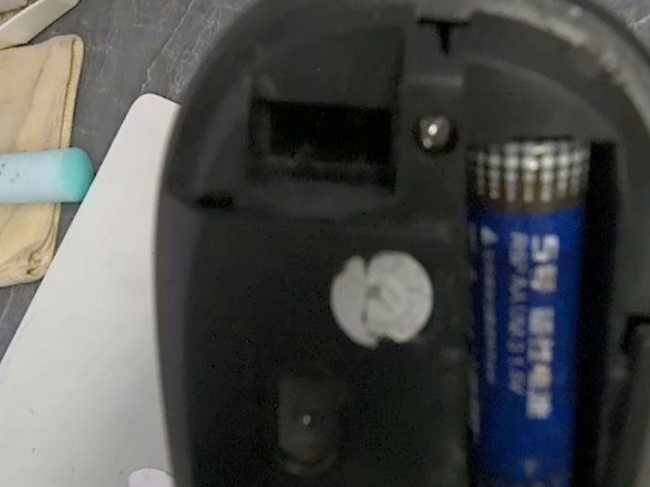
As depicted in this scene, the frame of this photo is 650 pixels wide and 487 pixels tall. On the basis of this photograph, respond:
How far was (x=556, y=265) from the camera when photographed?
64 millimetres

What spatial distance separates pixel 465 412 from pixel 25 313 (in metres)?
0.325

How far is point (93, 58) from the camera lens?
367 millimetres

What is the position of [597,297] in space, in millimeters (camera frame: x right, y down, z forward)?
(29, 5, 66)

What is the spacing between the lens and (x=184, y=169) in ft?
0.222

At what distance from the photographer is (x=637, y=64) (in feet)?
0.195

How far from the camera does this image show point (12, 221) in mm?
353

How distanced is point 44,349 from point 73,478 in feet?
0.193

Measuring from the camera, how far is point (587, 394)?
0.068 metres

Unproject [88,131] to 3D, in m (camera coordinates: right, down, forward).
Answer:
(-0.126, -0.058, 0.357)

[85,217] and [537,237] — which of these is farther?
[85,217]

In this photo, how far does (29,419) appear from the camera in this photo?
31.7 centimetres

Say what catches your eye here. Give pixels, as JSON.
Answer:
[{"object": "wireless mouse", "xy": [412, 339]}]

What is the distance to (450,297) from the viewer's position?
64 mm

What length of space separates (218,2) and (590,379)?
0.318m
